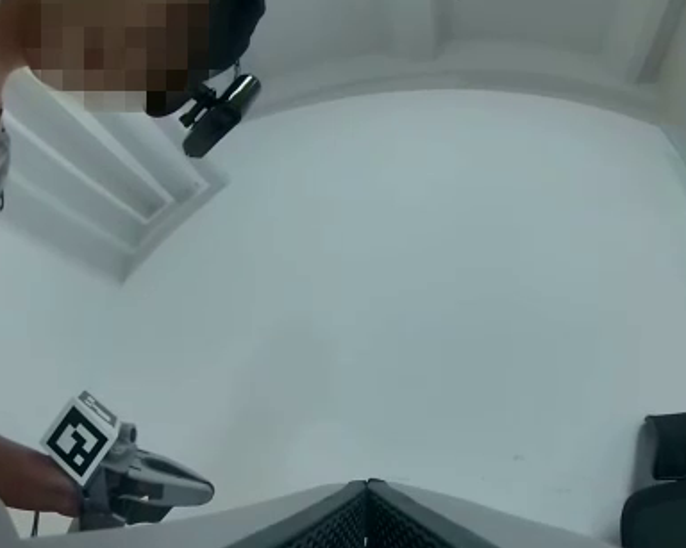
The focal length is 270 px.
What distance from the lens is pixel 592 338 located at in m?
0.509

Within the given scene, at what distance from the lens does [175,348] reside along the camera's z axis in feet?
2.715

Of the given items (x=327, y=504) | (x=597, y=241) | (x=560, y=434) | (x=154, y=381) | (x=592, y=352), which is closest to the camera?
(x=327, y=504)

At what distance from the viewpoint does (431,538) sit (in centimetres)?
5.1

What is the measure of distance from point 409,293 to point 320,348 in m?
0.278

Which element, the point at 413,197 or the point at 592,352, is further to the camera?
the point at 413,197

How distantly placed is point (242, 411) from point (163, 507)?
0.495 meters

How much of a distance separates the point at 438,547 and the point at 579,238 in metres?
0.917

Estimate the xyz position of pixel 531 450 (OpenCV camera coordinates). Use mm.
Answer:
(428, 377, 431)

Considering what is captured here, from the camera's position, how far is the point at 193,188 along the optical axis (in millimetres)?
1217

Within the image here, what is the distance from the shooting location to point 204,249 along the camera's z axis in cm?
100.4

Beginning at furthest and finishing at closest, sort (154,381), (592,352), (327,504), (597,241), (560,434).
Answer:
(154,381) → (597,241) → (592,352) → (560,434) → (327,504)

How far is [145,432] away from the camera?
2.337 feet

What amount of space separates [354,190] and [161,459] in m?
0.882

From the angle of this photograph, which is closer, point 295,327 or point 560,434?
point 560,434

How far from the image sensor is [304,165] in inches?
41.92

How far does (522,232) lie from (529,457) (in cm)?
60.6

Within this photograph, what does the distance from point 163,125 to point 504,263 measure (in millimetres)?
1227

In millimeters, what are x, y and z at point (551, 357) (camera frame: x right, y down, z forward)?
(504, 178, 519)

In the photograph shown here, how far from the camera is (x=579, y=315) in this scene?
0.546 m

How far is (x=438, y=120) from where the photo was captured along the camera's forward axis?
101.8 cm

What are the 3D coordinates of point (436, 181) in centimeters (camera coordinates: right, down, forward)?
(29.7, -31.2, 86.0)

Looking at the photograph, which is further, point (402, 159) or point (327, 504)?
point (402, 159)
